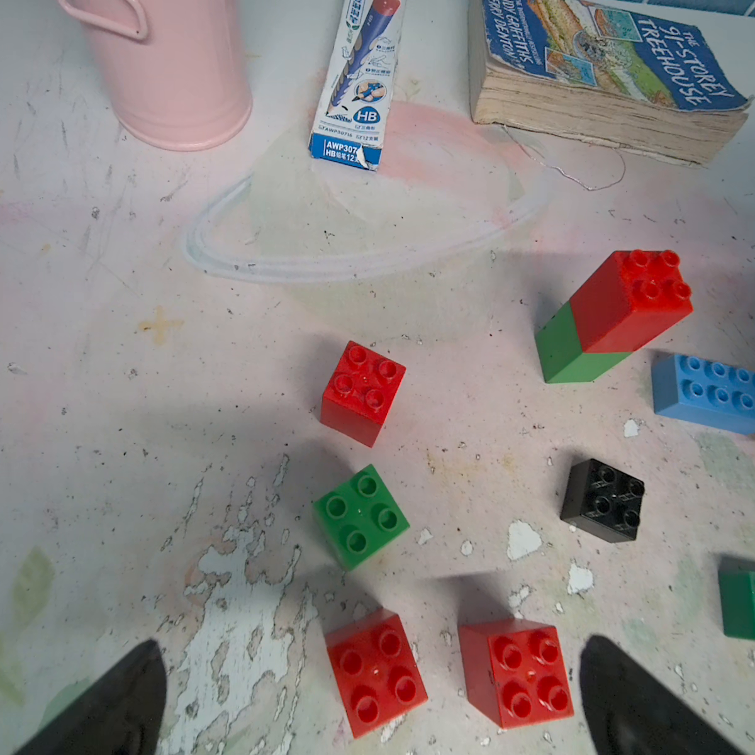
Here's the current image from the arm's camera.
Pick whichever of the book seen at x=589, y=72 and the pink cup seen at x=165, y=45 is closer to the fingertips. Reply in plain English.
closer: the pink cup

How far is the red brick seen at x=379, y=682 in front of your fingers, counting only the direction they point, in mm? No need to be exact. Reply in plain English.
Still 41 mm.

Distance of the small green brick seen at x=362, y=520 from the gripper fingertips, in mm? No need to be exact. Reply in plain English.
The fingertips are 90 mm from the small green brick seen at x=362, y=520.

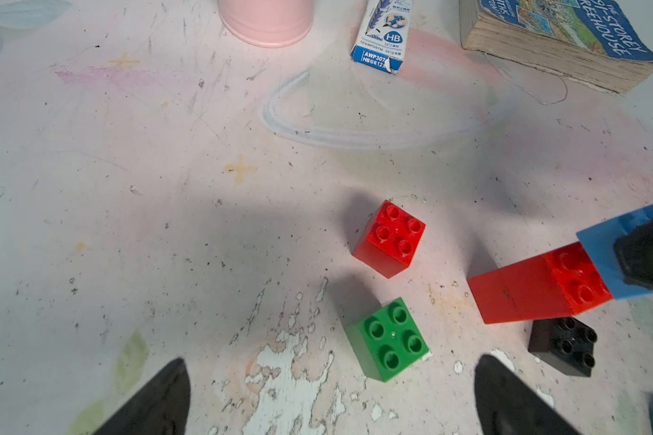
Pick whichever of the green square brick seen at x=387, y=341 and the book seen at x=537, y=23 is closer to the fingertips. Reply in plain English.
closer: the green square brick

